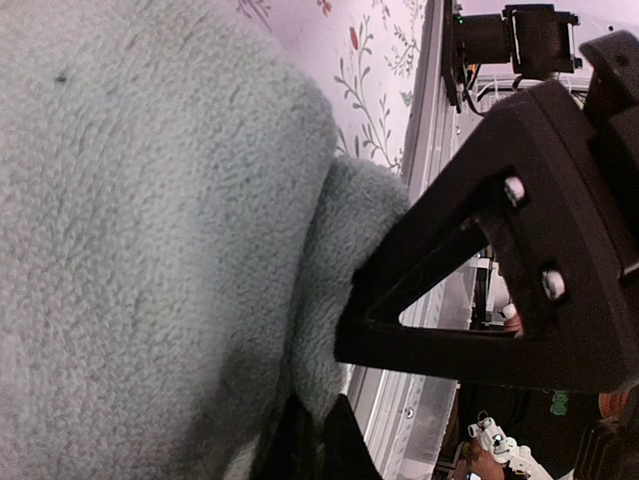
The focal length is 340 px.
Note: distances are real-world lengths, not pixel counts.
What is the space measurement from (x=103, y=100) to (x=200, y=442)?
0.069m

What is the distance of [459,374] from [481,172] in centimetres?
4.2

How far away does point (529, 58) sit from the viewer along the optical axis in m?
0.277

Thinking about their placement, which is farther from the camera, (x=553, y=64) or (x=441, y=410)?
(x=441, y=410)

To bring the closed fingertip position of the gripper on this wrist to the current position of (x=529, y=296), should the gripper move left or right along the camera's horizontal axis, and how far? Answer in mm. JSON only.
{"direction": "right", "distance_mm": 43}

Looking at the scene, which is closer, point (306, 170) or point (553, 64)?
point (306, 170)

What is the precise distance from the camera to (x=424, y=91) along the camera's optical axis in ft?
0.798

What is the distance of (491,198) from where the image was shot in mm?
68

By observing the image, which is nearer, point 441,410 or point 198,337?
point 198,337

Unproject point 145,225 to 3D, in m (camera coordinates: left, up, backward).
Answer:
(0.026, 0.002, -0.048)

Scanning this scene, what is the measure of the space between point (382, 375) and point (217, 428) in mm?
140

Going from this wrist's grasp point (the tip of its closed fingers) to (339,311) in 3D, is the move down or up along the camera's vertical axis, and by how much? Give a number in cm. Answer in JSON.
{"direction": "up", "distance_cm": 3.2}

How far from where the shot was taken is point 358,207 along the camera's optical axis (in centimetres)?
8.4

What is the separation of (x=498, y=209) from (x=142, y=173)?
0.069m

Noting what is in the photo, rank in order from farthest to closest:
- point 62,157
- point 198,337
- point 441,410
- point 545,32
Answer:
point 441,410, point 545,32, point 198,337, point 62,157

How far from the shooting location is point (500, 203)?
0.066 meters

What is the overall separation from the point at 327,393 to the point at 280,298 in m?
0.028

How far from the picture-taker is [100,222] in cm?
4.3

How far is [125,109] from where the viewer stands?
44 mm

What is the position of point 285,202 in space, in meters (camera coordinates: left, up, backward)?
(0.007, 0.007, -0.073)

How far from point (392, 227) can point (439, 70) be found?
26.5 centimetres

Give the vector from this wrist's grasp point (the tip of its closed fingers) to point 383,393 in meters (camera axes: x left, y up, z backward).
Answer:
(-0.041, -0.045, -0.097)

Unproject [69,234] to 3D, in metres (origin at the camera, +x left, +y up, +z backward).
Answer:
(0.035, 0.000, -0.039)

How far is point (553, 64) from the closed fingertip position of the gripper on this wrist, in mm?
377

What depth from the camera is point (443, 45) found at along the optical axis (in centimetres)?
28.3

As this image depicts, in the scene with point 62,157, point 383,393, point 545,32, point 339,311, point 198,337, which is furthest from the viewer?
point 545,32

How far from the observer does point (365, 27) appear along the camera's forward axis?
0.459ft
